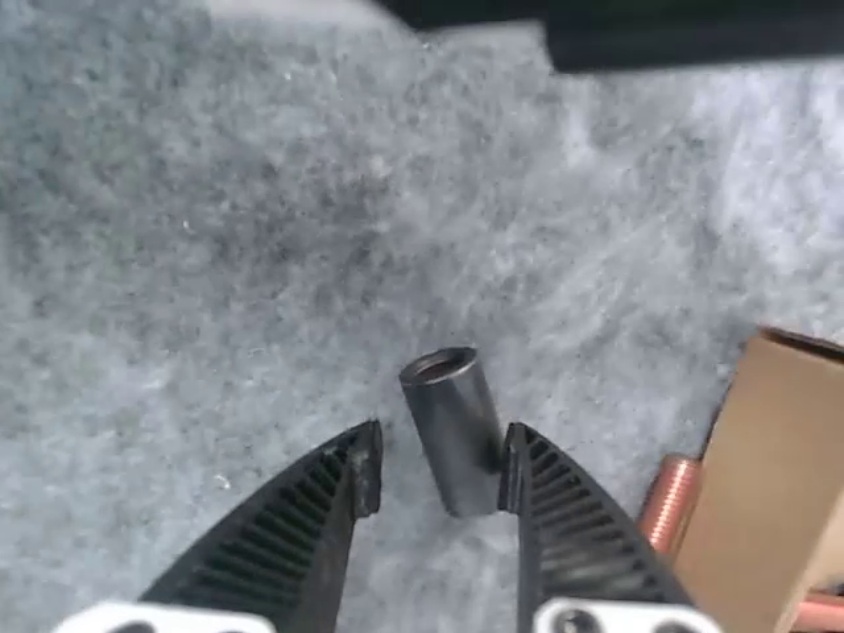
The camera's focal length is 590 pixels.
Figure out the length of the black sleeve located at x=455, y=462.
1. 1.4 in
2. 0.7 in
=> 1
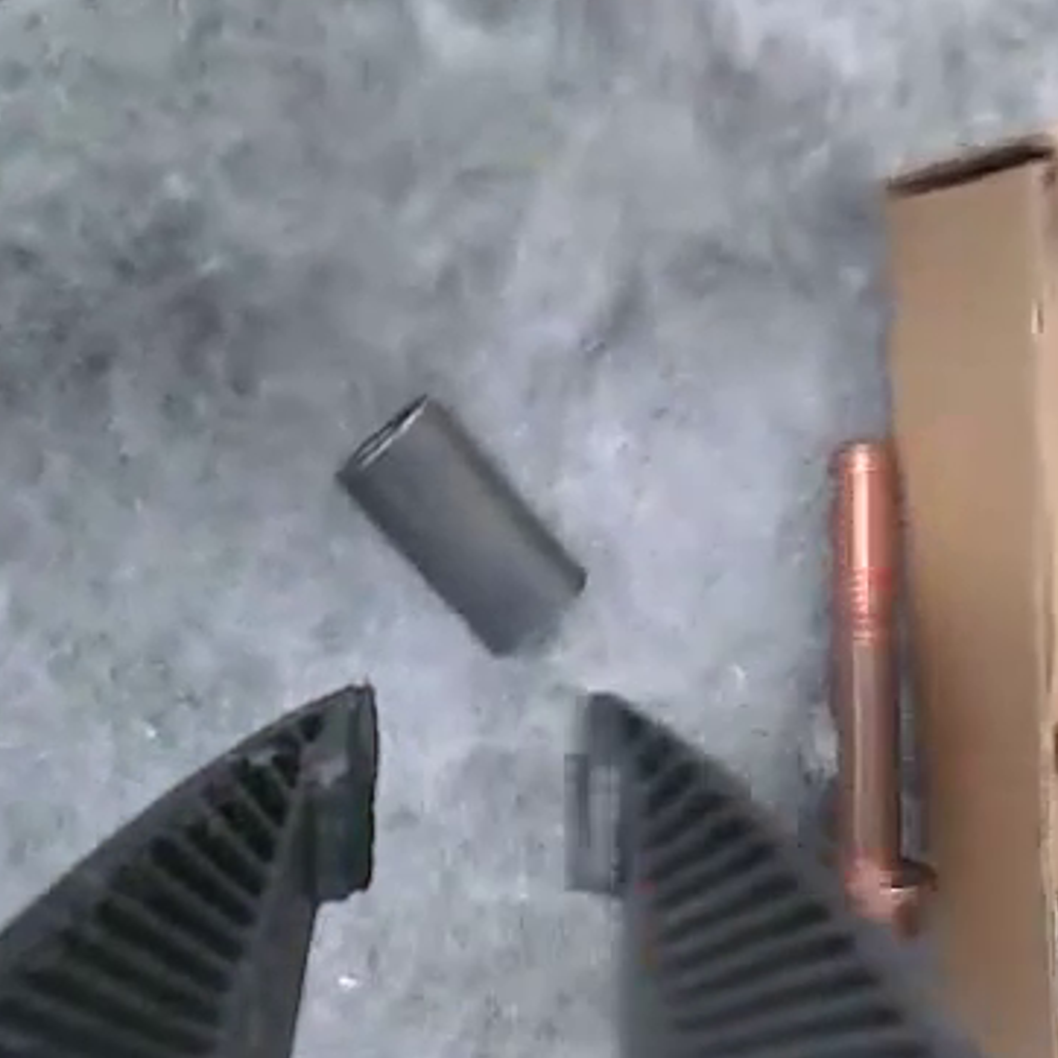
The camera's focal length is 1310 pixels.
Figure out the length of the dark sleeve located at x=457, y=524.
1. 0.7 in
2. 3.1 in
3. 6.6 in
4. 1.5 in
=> 4
